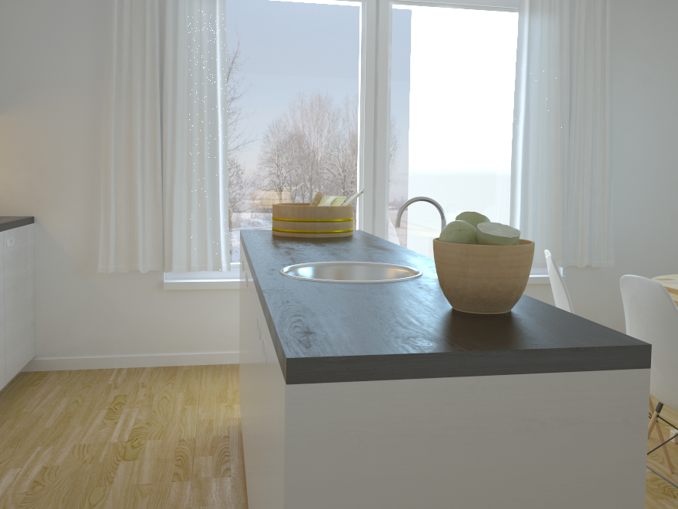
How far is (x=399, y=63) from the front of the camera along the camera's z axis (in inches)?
178

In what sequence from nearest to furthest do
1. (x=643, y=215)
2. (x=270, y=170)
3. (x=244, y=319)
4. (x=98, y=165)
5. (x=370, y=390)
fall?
(x=370, y=390) < (x=244, y=319) < (x=98, y=165) < (x=270, y=170) < (x=643, y=215)

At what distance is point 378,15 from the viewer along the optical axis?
4.47 meters

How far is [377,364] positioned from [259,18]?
3748mm

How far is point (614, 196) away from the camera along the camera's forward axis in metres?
4.81

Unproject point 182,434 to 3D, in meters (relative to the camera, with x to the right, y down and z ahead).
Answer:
(-0.73, 0.84, 3.26)

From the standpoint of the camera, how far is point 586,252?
4.67 meters

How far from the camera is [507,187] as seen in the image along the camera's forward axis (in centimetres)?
476

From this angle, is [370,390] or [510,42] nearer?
[370,390]

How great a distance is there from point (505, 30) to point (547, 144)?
849 millimetres

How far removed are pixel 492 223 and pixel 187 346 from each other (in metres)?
3.37

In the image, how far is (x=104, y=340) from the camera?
4.32m

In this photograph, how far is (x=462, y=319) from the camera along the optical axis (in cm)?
130

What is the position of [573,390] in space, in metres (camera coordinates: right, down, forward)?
(0.38, 0.22, 1.10)

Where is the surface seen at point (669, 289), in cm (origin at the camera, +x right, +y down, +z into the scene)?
(150, 16, 308)

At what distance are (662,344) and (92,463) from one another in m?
2.28

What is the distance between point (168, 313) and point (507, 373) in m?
3.56

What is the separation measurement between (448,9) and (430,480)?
160 inches

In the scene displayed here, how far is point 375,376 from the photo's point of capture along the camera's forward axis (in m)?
1.04

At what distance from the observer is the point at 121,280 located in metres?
4.29

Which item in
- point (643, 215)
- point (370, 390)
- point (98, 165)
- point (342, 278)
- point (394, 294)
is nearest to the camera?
point (370, 390)

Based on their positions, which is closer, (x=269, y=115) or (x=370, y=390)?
(x=370, y=390)

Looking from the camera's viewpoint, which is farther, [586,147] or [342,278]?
[586,147]
